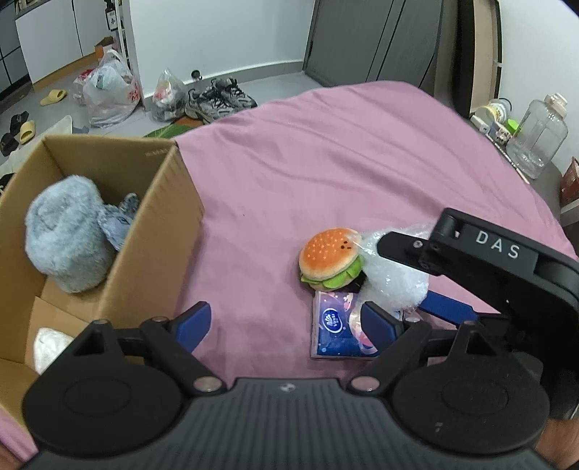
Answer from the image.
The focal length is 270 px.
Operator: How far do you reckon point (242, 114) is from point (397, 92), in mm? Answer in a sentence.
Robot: Between point (242, 114) and point (397, 92), the distance is 279 millimeters.
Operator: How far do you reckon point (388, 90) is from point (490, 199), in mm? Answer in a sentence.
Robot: Between point (388, 90) and point (490, 199), the distance is 251 millimeters.
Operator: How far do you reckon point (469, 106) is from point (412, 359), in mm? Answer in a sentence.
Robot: Between point (469, 106) and point (412, 359), the distance is 658 millimeters.
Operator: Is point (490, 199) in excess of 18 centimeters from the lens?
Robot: yes
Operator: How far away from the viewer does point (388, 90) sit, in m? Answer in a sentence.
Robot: Point (388, 90) lies at roughly 0.390 meters from the camera.
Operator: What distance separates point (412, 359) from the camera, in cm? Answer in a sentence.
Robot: Along the camera's viewing axis, point (412, 359) is 7.2 centimeters out.
